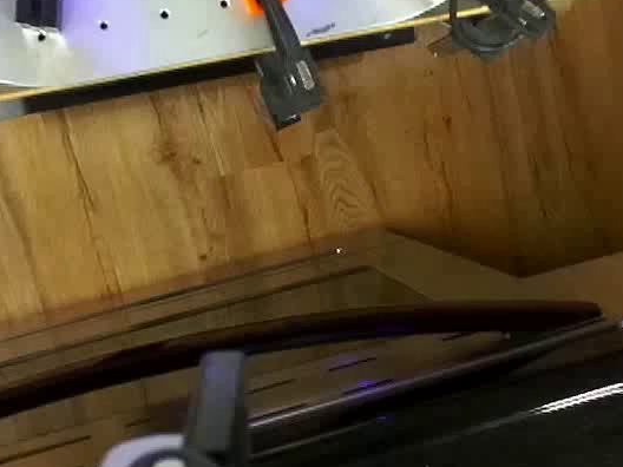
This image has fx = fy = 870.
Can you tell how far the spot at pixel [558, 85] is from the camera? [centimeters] 147.5cm
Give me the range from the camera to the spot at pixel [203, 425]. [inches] 5.0in
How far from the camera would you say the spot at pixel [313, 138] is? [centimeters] 142.5cm
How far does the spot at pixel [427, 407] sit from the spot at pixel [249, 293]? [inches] 22.0in
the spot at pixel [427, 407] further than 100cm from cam no
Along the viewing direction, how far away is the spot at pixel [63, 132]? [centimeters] 136.8cm
